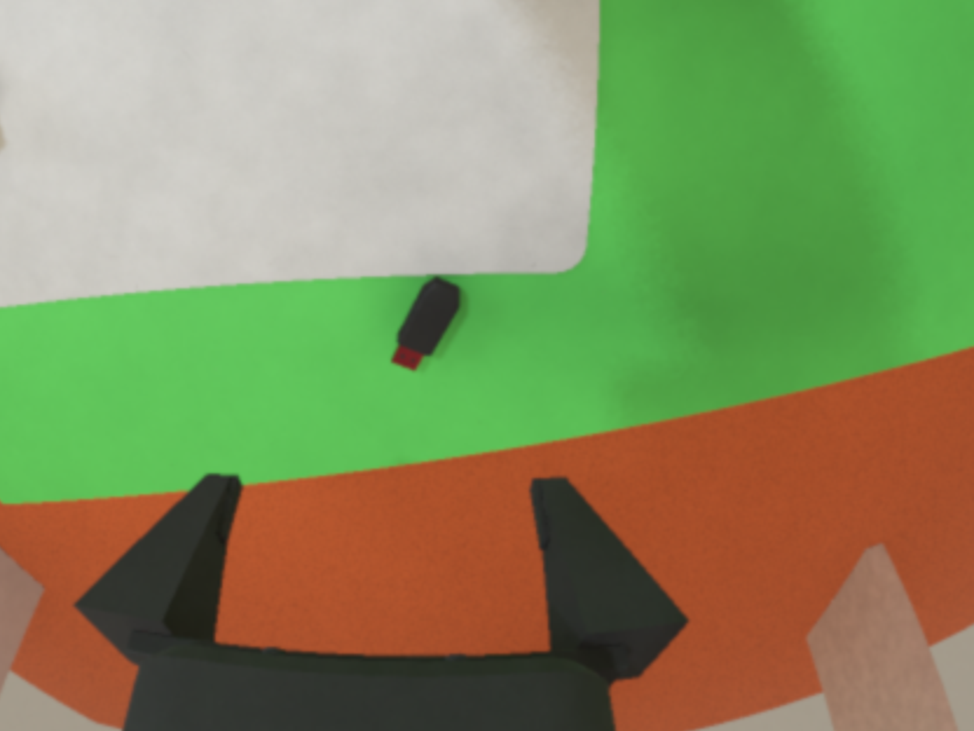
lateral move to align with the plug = 13mm to the right
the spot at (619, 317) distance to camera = 234mm
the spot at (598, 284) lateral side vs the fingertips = Right
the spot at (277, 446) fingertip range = 161mm
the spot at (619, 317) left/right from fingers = 100mm to the right
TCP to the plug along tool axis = 93mm
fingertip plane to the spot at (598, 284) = 102mm
